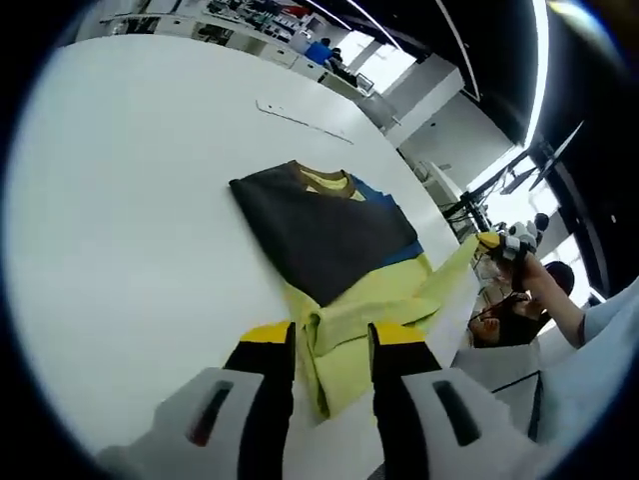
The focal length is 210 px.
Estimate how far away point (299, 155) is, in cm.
33.4
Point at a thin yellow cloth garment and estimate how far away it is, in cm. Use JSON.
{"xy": [402, 294], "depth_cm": 29.1}
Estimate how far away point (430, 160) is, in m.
4.409
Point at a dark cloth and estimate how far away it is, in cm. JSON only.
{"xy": [322, 240], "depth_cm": 23.9}
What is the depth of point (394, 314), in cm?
24.3
